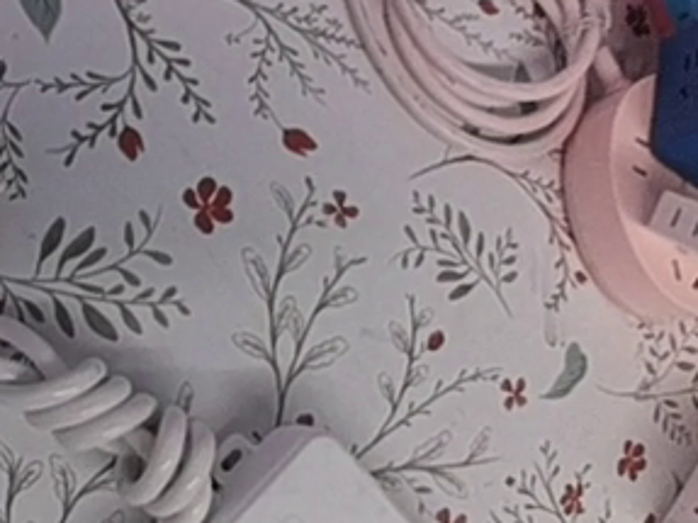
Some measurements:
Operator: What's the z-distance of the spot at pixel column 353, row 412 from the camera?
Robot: Somewhere near 0.266 m.
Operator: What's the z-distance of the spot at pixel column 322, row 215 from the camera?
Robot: Somewhere near 0.273 m.
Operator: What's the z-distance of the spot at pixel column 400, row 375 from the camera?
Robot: Somewhere near 0.276 m.
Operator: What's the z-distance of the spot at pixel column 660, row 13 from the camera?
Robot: Somewhere near 0.360 m.
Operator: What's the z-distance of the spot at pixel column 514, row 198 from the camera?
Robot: Somewhere near 0.313 m.
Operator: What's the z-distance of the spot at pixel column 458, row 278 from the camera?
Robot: Somewhere near 0.294 m.
